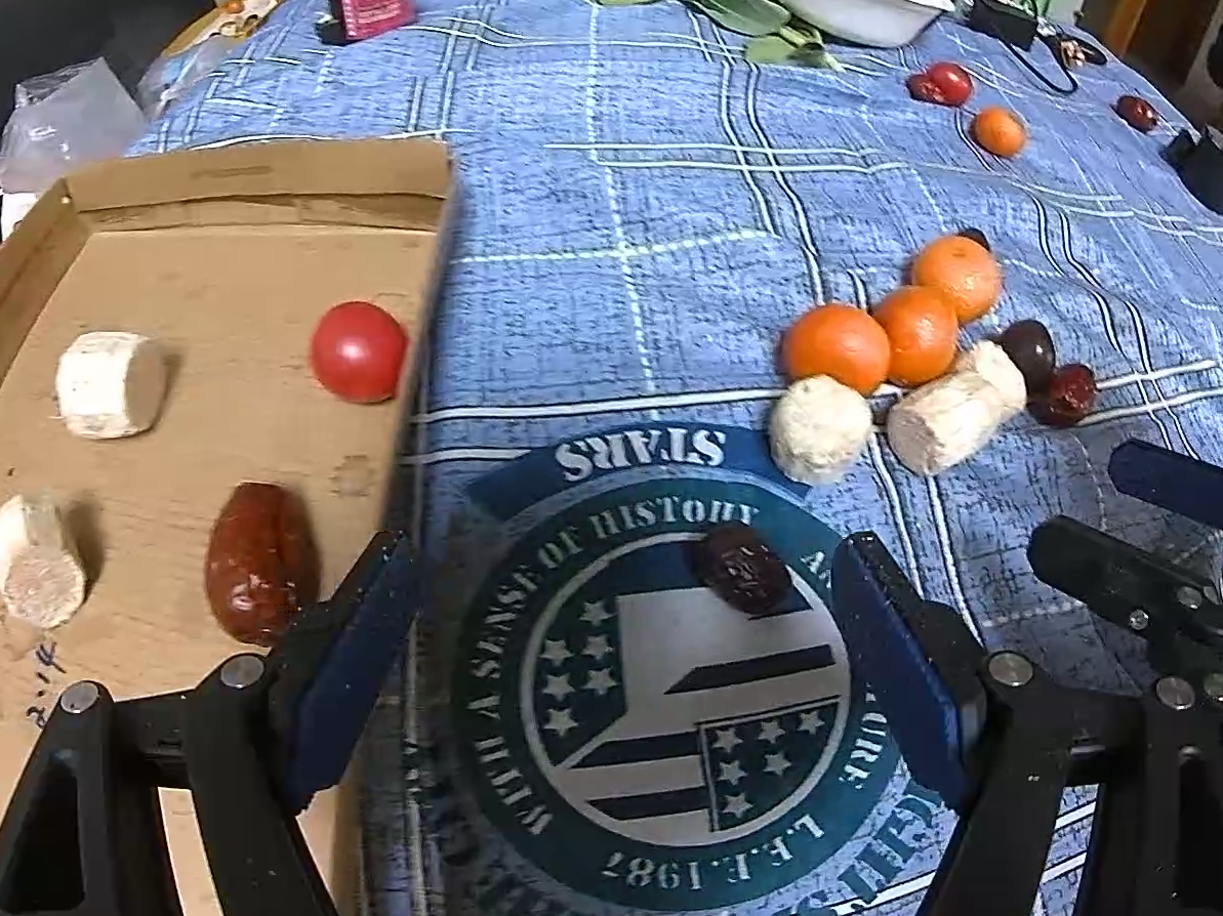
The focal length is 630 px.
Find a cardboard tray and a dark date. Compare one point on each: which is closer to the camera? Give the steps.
Cardboard tray: pixel (250, 169), depth ≈ 21.0 cm
Dark date: pixel (742, 567), depth ≈ 14.9 cm
Depths: 14.9 < 21.0
Answer: dark date
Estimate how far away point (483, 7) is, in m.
0.383
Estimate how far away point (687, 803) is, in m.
0.123
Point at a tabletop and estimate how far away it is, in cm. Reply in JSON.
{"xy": [629, 191], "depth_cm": 23.6}
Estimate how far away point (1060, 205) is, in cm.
29.5
